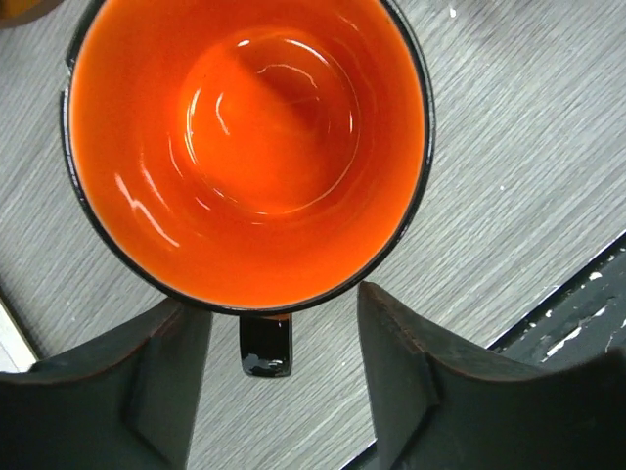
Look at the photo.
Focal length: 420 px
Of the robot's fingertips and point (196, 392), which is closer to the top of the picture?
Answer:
the robot's fingertips
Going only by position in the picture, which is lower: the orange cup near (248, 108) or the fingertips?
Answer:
the fingertips
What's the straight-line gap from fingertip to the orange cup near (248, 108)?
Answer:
around 68mm
